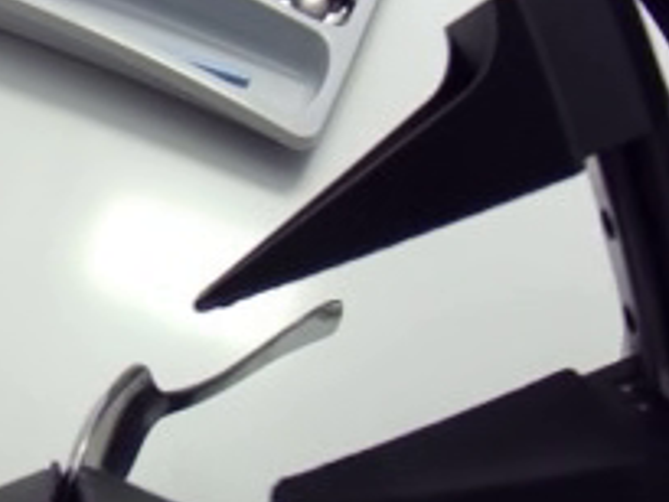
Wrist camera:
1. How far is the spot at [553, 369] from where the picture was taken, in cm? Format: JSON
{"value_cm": 41}
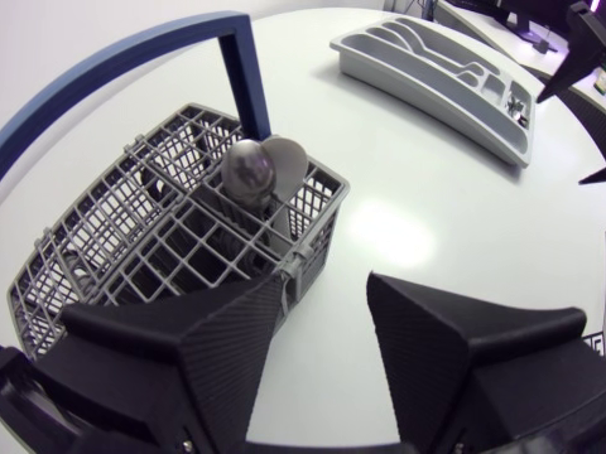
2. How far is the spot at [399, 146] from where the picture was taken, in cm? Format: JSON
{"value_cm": 34}
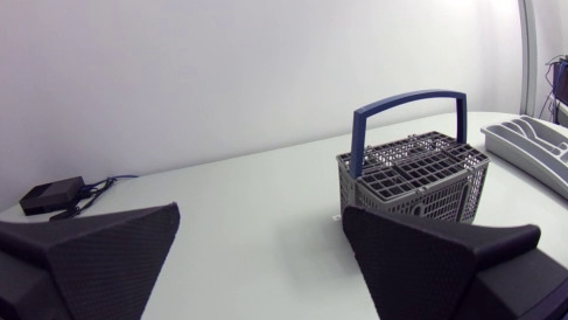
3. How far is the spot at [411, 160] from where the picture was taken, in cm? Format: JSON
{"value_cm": 36}
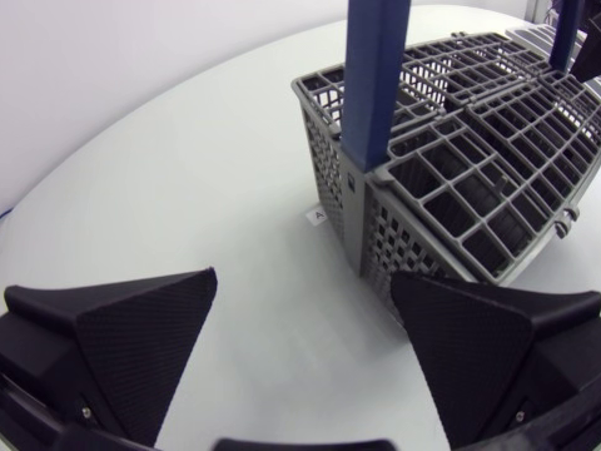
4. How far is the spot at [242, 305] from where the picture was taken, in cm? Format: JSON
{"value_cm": 21}
